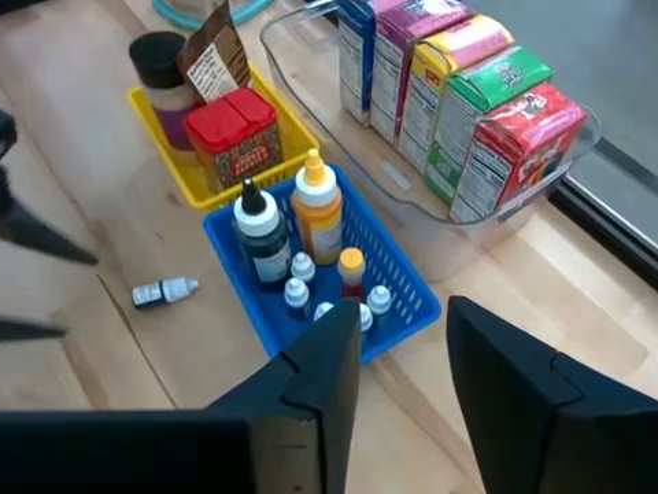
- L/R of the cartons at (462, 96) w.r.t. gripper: Right.
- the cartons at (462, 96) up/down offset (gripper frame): Up: 4.4 cm.
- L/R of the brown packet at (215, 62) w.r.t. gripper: Left.
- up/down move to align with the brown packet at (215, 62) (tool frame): Up: 6.9 cm.
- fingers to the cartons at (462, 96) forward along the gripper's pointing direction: 23.6 cm.
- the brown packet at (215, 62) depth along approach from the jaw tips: 29.2 cm.
